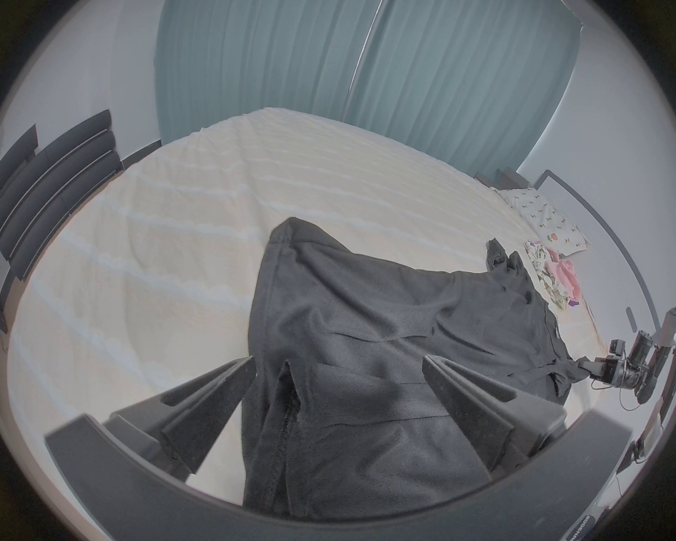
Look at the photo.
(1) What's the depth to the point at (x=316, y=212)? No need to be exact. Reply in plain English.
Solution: The z-distance from the camera to the point at (x=316, y=212) is 10 in.
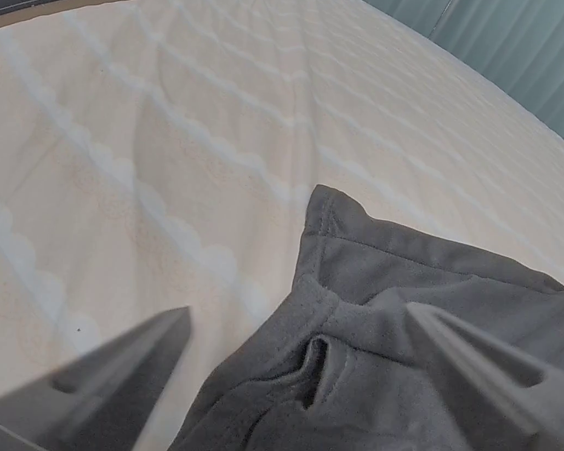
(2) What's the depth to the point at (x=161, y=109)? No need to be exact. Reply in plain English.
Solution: The z-distance from the camera to the point at (x=161, y=109) is 8 in.
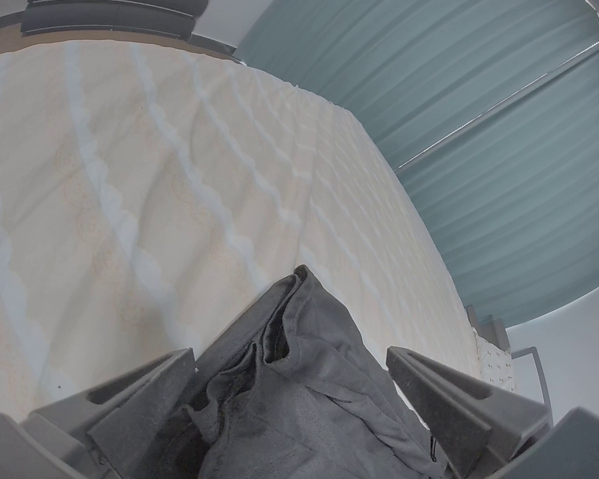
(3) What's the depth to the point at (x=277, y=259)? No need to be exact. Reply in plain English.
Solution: The z-distance from the camera to the point at (x=277, y=259) is 7 in.
